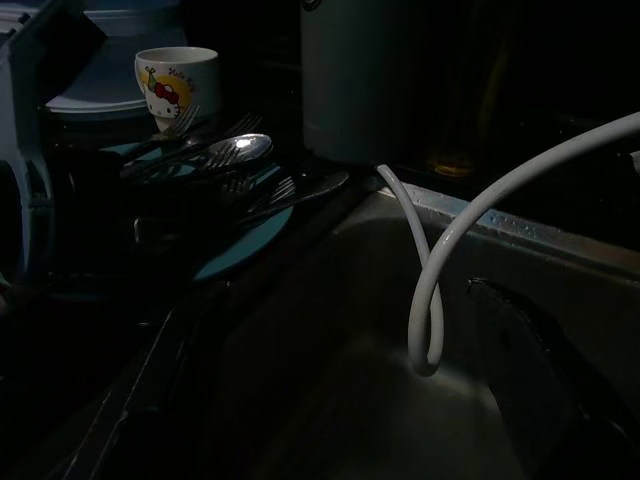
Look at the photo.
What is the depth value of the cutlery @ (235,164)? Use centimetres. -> 34.0 cm
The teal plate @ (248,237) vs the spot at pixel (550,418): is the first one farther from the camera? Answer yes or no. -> yes
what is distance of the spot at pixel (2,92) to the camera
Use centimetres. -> 16.1 cm
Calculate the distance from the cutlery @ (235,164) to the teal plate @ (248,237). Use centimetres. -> 9.6 cm
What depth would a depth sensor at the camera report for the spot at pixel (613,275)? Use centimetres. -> 32.7 cm
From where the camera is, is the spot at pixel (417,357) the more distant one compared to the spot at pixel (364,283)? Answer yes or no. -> no
